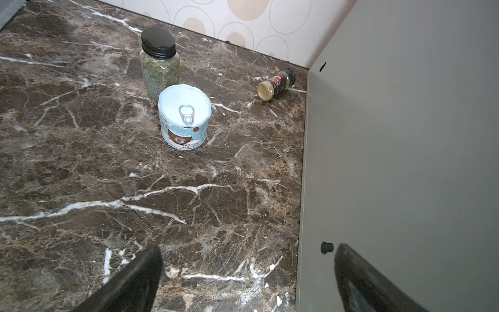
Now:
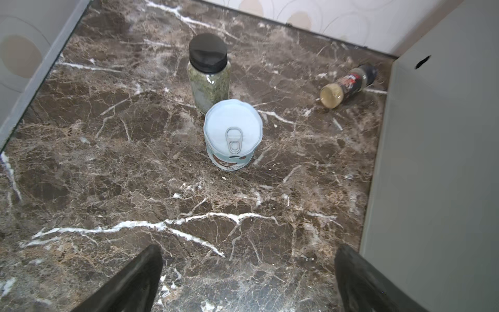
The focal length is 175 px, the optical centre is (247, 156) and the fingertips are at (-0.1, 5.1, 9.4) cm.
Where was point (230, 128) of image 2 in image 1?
[182, 106]
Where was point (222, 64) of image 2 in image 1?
[171, 51]
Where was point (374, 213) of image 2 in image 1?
[308, 175]
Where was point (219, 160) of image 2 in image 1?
[174, 136]
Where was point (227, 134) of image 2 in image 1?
[180, 110]
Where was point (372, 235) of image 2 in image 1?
[308, 192]
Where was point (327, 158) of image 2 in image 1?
[268, 138]
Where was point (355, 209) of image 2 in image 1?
[294, 173]
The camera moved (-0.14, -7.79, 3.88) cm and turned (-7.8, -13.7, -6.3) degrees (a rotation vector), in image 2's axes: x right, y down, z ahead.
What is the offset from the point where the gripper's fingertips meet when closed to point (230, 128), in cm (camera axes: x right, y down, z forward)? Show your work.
In image 1: (182, 106)
Lens distortion: small
Without the rotation = (182, 106) rotated by (7.8, 13.7, 6.3) degrees = (231, 78)
Shift in y = 78 − 128 = -50 px
Pixels from centre = 78 − 156 = -78 px
Depth = (focal length × move down − pixels from centre × move ahead) / shift = (175 × (-7.79) − (-78) × 3.88) / (-50) = (-1363.25 − (-302.64)) / (-50) = -1060.61 / (-50) = 21.2 cm
Right of the camera ≈ -2.0 cm
Down from the camera ≈ -3.1 cm
Offset = (right, down, depth) − fingertips = (-2.0, -3.1, 21.2) − (-0.1, 5.1, 9.4) = (-1.9, -8.2, 11.8) cm
Would the fingertips close on that exact spot? no
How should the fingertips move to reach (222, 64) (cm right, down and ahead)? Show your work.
In image 1: (171, 51)
Lens distortion: small, but non-square pixels can throw off triangulation
Estimated depth ≈ 19.7 cm
Right of the camera ≈ -2.8 cm
Down from the camera ≈ -9.7 cm
Offset = (right, down, depth) − fingertips = (-2.8, -9.7, 19.7) − (-0.1, 5.1, 9.4) = (-2.7, -14.8, 10.3) cm
Would the fingertips close on that exact spot? no
